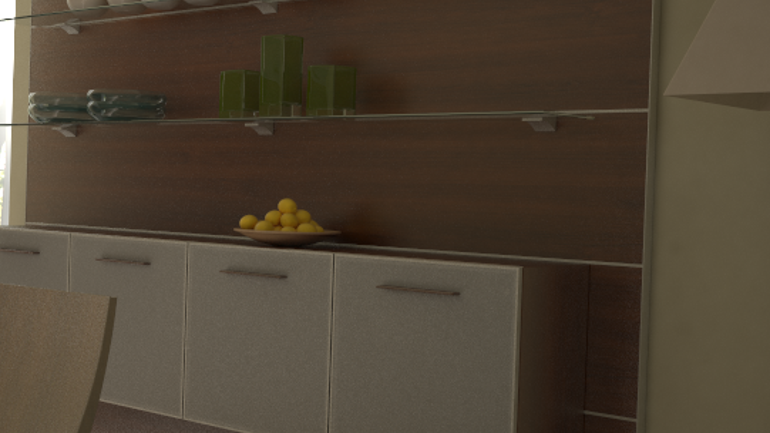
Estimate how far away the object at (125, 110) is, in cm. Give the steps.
Endpoints: (88, 111), (164, 111)
True span ≈ 27.5 cm
Span in the image = 164 − 88 = 76 px
Focal length ≈ 1260 px
Depth = focal length × true span / span in the image = 1260 × 27.5 / 76 = 455.9 cm
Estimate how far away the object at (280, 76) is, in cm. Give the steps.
Endpoints: (281, 35), (280, 116)
True span ≈ 25.7 cm
Span in the image = √((281 − 280)² + (116 − 35)²) = 81 px
Depth = focal length × true span / span in the image = 1260 × 25.7 / 81 = 399.8 cm
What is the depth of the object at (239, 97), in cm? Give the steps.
Endpoints: (239, 70), (239, 118)
True span ≈ 15.8 cm
Span in the image = 118 − 70 = 48 px
Depth = focal length × true span / span in the image = 1260 × 15.8 / 48 = 414.8 cm
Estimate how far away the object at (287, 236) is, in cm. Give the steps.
Endpoints: (234, 228), (340, 232)
True span ≈ 33.1 cm
Span in the image = √((340 − 234)² + (232 − 228)²) = 106 px
Depth = focal length × true span / span in the image = 1260 × 33.1 / 106 = 393.5 cm
